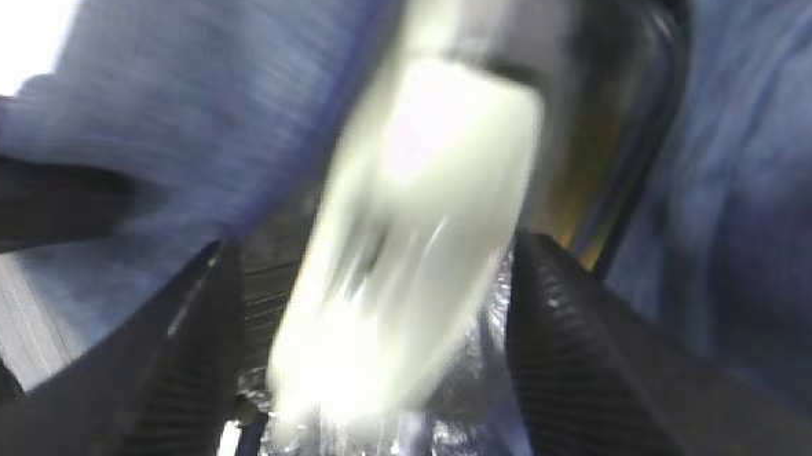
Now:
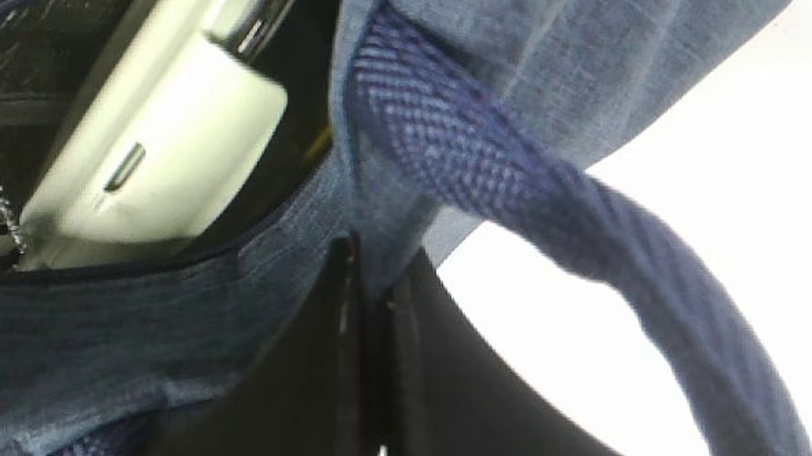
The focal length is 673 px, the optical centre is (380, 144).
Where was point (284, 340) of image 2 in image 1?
on the gripper
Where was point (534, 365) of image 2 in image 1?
out of view
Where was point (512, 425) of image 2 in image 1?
on the gripper
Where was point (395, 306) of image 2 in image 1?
on the gripper
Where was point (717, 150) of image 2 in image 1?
out of view
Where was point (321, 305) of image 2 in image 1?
on the gripper
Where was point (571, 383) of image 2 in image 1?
out of view
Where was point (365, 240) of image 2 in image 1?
moved
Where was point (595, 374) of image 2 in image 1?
out of view
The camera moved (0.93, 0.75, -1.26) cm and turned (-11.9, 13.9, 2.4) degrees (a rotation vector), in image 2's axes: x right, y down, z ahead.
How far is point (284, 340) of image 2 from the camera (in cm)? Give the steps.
Match in image 1: it moves with the camera, so can't triangulate
Estimated depth ≈ 8.5 cm
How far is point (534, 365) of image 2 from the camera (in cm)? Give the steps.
Match in image 1: out of view, so can't triangulate
Estimated depth ≈ 28.1 cm
